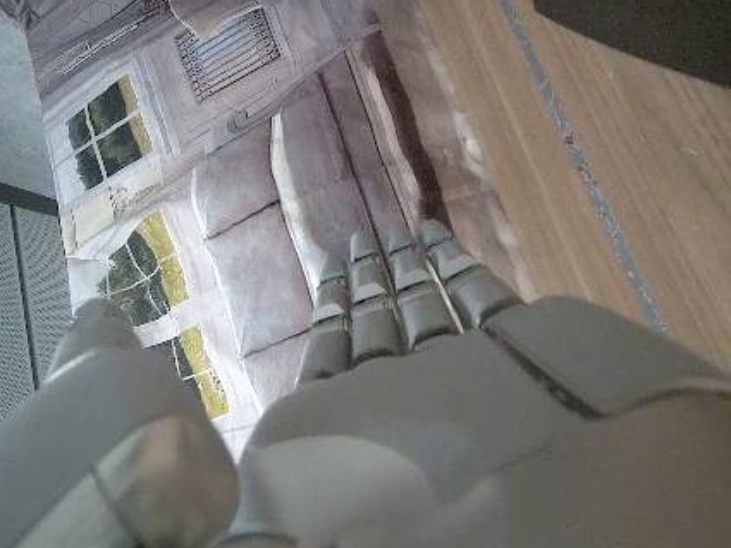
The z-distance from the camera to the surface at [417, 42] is sixty-two centimetres.
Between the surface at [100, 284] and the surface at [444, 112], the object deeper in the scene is the surface at [100, 284].
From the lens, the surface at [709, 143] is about nineteen centimetres away.
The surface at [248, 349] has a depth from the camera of fifty-nine centimetres.
